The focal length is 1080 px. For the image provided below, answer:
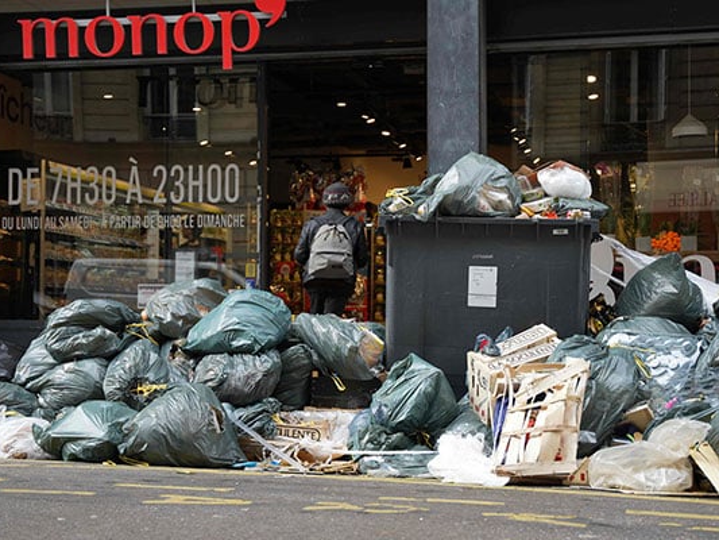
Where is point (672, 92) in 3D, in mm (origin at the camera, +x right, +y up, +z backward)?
(3277, 1858, -11293)

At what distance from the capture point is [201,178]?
12.2 meters

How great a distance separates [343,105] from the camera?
51.8ft

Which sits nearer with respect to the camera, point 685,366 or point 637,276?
point 685,366

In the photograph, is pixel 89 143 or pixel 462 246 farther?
pixel 89 143

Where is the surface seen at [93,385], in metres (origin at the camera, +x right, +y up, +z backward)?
(-1.98, -0.86, -7.99)

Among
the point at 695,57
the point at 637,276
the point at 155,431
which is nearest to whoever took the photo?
the point at 155,431

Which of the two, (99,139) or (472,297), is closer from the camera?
(472,297)

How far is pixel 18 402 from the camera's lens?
26.6 feet

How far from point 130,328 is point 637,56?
6.01 meters

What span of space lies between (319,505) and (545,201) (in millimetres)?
3674

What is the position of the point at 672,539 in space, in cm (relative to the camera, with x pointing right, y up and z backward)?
(146, -126, -504)

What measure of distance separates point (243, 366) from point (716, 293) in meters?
4.08

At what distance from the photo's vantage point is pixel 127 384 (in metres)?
7.82

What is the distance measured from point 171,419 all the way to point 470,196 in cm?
283

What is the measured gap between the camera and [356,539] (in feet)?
16.5

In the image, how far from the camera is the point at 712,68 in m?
11.1

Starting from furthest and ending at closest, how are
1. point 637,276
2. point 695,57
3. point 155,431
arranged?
1. point 695,57
2. point 637,276
3. point 155,431

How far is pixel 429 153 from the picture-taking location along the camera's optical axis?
9.67 metres

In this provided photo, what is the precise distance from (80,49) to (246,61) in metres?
1.87

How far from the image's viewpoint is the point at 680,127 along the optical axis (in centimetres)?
1142

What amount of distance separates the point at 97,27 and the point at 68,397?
5195 mm

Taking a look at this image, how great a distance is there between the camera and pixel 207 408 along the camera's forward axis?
711 cm
